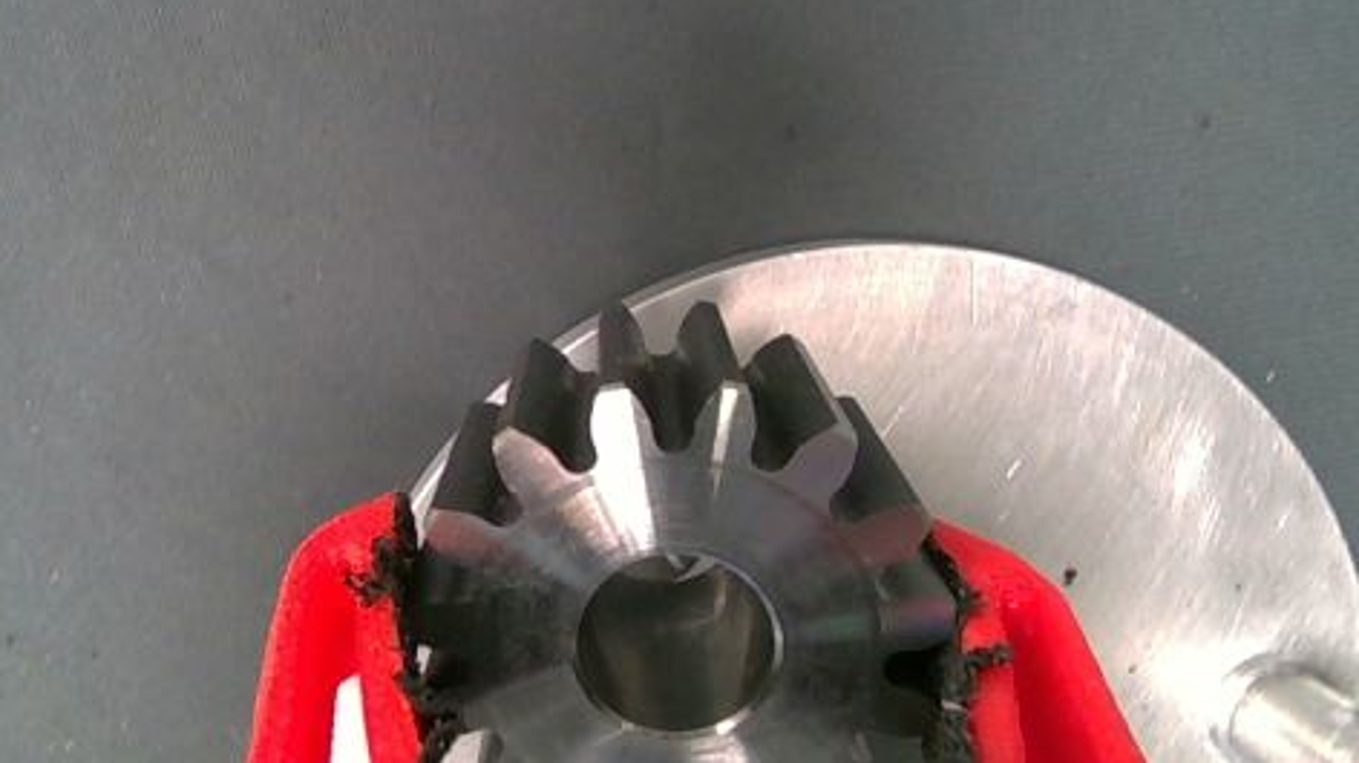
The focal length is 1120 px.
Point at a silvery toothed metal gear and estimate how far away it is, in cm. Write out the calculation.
Location: (675, 585)
Edge pixels: (434, 503), (889, 677)
Size in the image = √((889 − 434)² + (677 − 503)²) = 487 px
True size ≈ 3.7 cm
Depth = focal length × true size ÷ size in the image = 1120 × 3.7 ÷ 487 = 8.5 cm
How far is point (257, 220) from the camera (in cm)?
13.4
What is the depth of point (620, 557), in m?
0.083
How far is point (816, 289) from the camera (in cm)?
13.1
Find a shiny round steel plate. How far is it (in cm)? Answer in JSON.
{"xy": [1052, 418], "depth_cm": 13.6}
